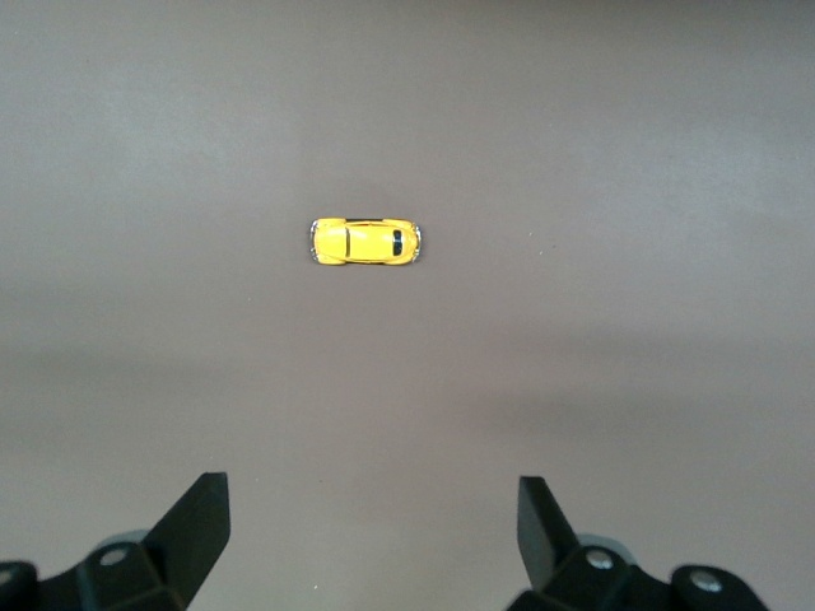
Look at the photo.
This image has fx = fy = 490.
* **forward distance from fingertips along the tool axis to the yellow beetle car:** 35.0 cm.
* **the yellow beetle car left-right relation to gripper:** Left.
